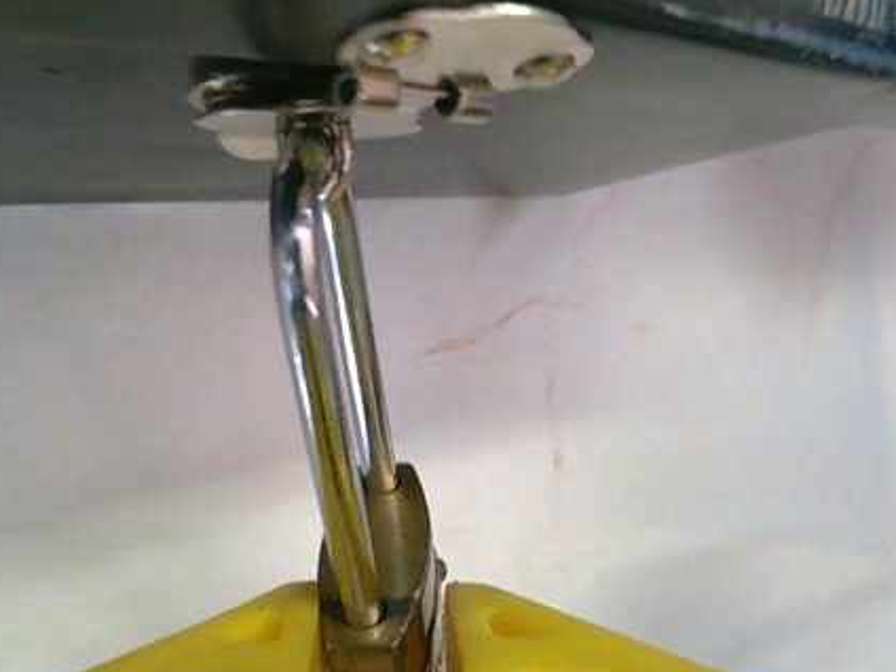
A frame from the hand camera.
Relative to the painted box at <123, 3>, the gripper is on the right.
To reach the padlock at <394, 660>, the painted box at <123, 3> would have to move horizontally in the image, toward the right.
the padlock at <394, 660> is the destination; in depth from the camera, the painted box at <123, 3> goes farther
